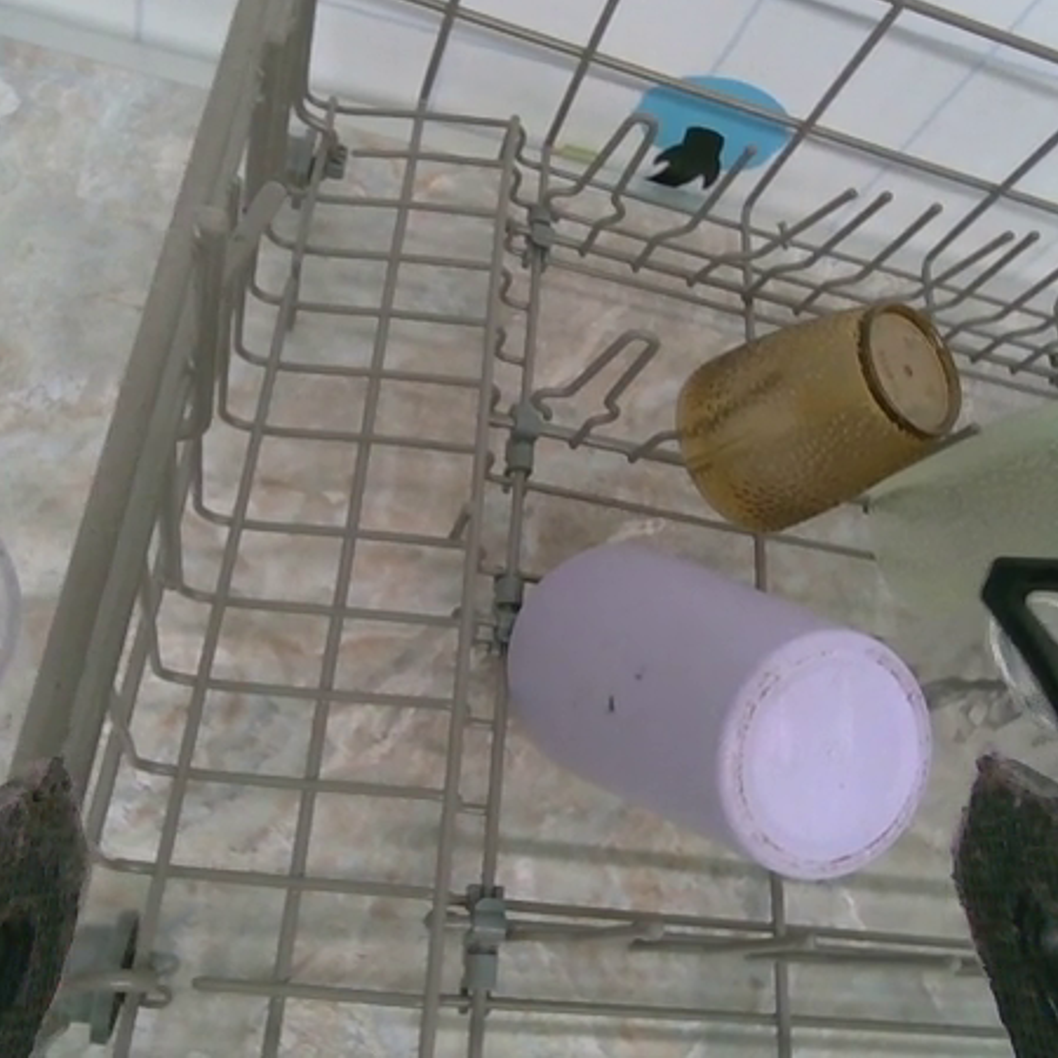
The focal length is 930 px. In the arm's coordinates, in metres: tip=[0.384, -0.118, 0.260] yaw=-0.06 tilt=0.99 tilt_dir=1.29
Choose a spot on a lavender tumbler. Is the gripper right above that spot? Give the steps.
Lavender tumbler: pixel (711, 706)
Where the gripper would land: (290, 918)
Offset right in the image ≈ 0.081 m
Offset up in the image ≈ 0.041 m
Image right, in the arm's axes = (cos(yaw), sin(yaw)) = (cos(-0.06), sin(-0.06)) = (0.998, -0.060)
Image up, in the arm's axes = (-sin(yaw), cos(yaw)) = (0.060, 0.998)
Move = offset right * image right + offset up * image up = 0.081 * (0.998, -0.060) + 0.041 * (0.060, 0.998) = (0.083, 0.036) m
Goal = tip + move = (0.384, -0.118) + (0.083, 0.036) = (0.467, -0.082) m
Length of the move = sqrt(0.083^2 + 0.036^2) = 0.090 m
Lined up (within 0.02 m)? 0.090 >= 0.02, so no
